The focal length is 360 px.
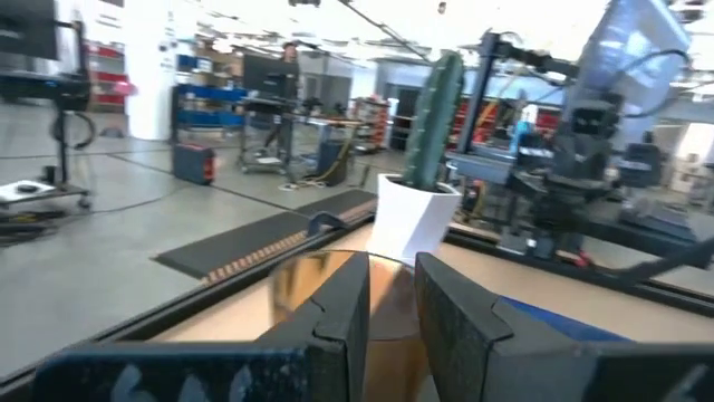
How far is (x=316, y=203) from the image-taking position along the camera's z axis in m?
3.689

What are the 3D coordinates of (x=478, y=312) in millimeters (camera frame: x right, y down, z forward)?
(22, 20, 68)

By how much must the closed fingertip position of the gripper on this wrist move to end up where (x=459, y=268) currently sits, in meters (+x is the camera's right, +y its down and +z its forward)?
(0.165, 0.095, 0.532)

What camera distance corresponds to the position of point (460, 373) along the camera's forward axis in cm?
6.9

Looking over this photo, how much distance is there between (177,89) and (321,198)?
3.138 meters

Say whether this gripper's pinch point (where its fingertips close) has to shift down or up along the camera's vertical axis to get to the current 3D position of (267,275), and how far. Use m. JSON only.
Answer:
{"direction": "down", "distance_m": 0.084}

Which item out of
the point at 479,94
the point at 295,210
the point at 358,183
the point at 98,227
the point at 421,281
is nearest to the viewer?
the point at 421,281

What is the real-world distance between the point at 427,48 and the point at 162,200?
14.187 ft

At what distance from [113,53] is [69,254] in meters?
4.007

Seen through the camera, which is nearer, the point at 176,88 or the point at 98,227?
the point at 98,227

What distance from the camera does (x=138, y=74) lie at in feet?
16.345

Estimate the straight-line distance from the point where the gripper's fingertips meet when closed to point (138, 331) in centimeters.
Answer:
37.3

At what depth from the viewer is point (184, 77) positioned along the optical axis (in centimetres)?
539.9

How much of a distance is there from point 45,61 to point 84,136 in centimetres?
61.1

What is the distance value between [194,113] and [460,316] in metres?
6.163

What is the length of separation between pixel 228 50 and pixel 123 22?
1451 millimetres

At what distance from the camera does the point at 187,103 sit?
5423mm

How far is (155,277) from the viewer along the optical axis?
2050 mm

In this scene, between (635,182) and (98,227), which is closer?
(635,182)

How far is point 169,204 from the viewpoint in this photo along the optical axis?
3.125 metres

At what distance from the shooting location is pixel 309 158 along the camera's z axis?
15.385 feet

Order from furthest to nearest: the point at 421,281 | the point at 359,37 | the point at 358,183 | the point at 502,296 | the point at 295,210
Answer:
the point at 359,37, the point at 358,183, the point at 295,210, the point at 502,296, the point at 421,281

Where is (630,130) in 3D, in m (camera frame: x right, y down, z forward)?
(0.884, -0.242, 1.169)

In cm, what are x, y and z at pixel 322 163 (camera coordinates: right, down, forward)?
(-45.8, -50.0, 445.0)

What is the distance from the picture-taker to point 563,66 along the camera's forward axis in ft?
3.729

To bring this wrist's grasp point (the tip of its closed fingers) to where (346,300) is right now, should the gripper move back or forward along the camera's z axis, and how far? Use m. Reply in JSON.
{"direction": "back", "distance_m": 0.037}

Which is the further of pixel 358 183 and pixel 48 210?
pixel 358 183
